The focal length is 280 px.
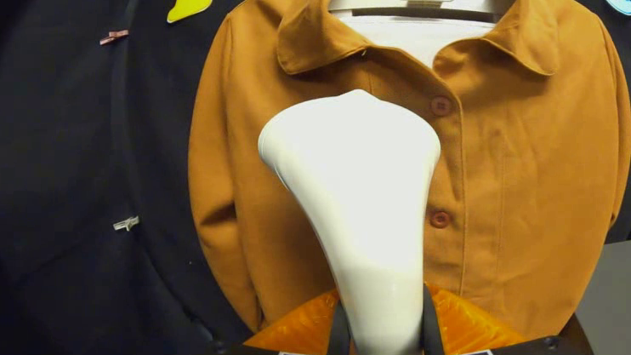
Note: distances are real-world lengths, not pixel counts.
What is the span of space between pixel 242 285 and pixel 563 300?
32.9 cm

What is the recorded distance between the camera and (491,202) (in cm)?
18.1

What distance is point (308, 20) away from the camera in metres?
0.164

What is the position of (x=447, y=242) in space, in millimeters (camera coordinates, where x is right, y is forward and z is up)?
(102, 198, -61)

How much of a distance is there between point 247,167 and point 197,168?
5.7 centimetres

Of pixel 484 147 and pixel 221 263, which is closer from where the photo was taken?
pixel 484 147

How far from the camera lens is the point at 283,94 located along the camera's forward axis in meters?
0.208

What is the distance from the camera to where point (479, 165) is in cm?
17.9

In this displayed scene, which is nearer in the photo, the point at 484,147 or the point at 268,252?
the point at 484,147

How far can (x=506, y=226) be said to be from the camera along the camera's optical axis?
0.181 metres

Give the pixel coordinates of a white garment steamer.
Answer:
[360,191]

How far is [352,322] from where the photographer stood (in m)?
0.105

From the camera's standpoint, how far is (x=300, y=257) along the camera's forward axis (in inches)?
8.87

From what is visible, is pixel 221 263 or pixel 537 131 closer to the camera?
pixel 537 131

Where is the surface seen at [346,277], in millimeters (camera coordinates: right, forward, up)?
(11, 107, -46)

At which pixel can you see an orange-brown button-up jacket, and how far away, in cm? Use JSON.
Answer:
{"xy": [518, 174], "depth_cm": 17.0}

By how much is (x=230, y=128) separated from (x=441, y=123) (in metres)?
0.167

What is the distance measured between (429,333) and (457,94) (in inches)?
6.65

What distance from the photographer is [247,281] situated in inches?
10.23
